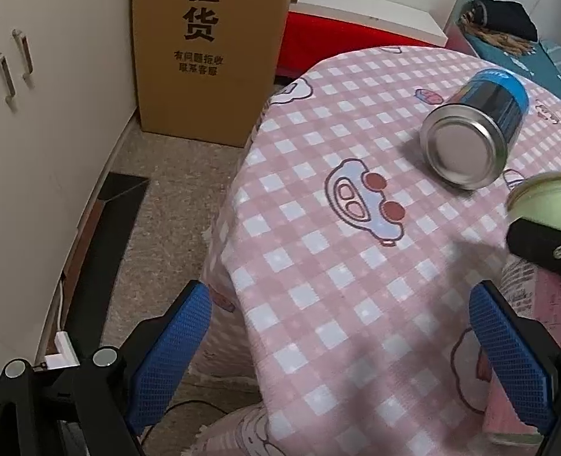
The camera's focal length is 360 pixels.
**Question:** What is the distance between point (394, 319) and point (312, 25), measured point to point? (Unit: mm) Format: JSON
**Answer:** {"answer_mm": 1189}

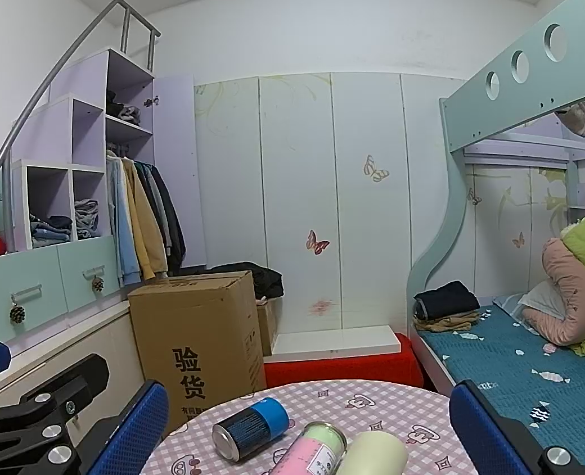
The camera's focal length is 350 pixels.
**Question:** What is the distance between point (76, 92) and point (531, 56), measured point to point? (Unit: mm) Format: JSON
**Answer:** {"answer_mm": 1816}

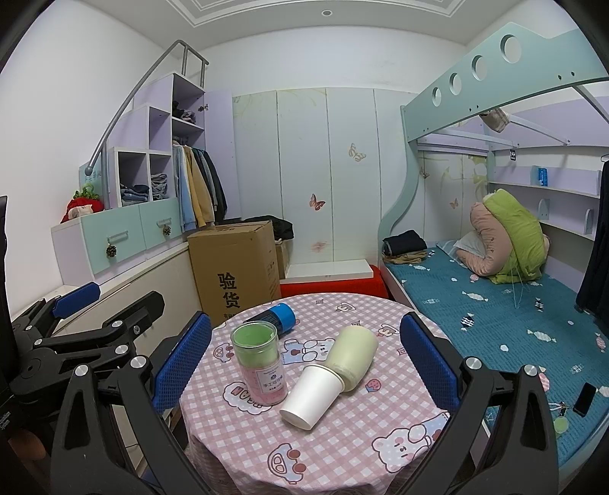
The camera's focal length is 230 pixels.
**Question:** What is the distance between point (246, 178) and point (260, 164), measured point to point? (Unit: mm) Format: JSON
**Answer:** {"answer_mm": 156}

